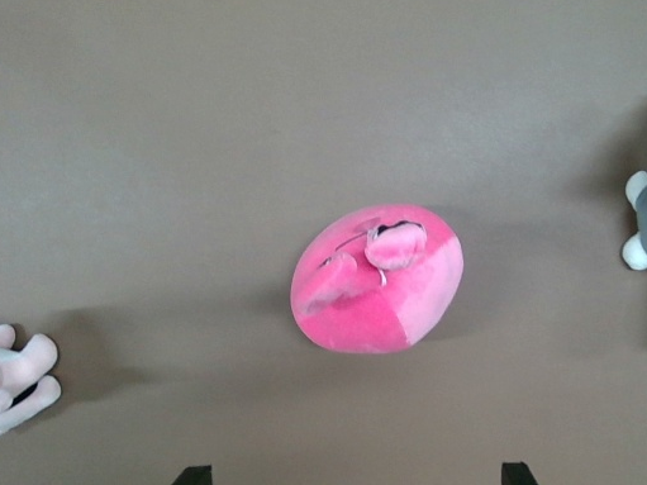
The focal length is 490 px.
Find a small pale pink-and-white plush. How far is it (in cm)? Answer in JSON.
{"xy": [12, 371], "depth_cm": 55.2}
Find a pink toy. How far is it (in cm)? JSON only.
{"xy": [377, 279], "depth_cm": 43.5}
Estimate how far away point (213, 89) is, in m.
0.557
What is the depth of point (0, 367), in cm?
54.0
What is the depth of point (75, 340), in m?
0.613
